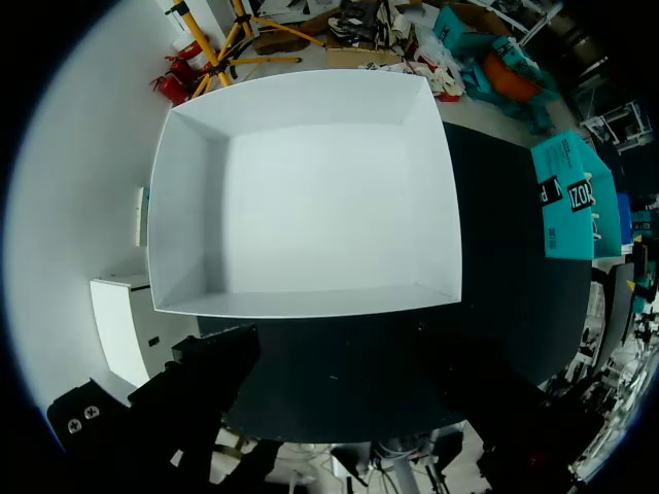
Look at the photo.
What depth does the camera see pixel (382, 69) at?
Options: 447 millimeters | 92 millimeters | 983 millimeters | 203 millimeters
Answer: 983 millimeters
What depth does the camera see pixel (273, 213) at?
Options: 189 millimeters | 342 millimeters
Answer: 342 millimeters
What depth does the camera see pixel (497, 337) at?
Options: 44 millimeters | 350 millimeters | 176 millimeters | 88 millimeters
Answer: 350 millimeters
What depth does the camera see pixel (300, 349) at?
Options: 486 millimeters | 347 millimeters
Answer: 347 millimeters
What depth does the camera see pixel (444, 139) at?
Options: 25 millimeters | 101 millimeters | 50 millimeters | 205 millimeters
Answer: 205 millimeters
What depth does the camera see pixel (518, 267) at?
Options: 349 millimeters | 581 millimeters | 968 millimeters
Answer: 349 millimeters
